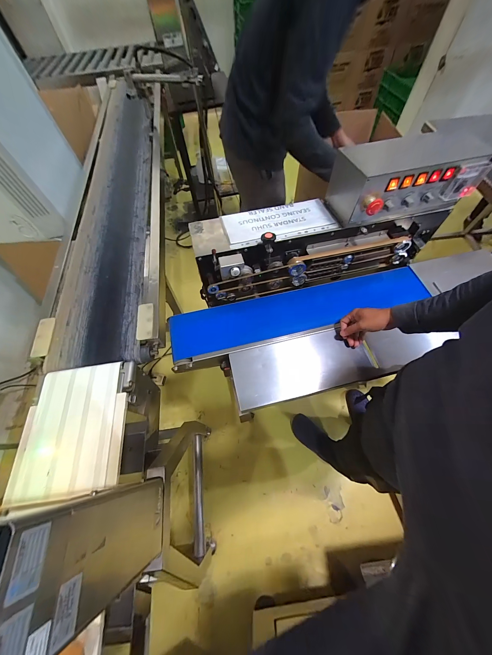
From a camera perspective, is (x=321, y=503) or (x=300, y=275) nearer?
(x=300, y=275)

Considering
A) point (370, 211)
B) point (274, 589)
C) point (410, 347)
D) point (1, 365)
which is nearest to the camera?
point (370, 211)

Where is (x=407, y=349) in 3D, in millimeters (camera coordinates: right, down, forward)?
(432, 59, 625)

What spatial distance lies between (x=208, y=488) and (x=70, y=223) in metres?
1.47

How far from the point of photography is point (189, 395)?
1.36 metres

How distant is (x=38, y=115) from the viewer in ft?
3.98

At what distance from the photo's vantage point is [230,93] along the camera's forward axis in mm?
756

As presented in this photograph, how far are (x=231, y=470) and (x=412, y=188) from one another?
131.7cm

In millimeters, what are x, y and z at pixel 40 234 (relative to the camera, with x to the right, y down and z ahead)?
(-1003, -453, 1138)

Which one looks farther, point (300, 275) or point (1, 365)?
point (1, 365)

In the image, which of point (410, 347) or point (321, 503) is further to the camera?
point (321, 503)

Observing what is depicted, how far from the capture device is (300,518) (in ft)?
3.52

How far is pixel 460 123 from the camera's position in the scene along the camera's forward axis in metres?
1.04

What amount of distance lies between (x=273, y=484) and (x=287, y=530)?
0.18 m

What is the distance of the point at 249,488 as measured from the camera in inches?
45.03

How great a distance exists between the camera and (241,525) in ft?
3.52

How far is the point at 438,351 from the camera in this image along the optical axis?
42.4cm

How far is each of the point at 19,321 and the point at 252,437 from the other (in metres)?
1.53

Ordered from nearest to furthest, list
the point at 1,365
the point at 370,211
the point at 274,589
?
the point at 370,211 < the point at 274,589 < the point at 1,365

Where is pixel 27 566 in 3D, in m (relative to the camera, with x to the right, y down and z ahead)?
(-0.242, 0.266, 0.259)

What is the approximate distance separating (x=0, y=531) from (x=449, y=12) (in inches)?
85.57

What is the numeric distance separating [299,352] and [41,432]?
2.336ft

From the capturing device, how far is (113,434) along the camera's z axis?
633 millimetres
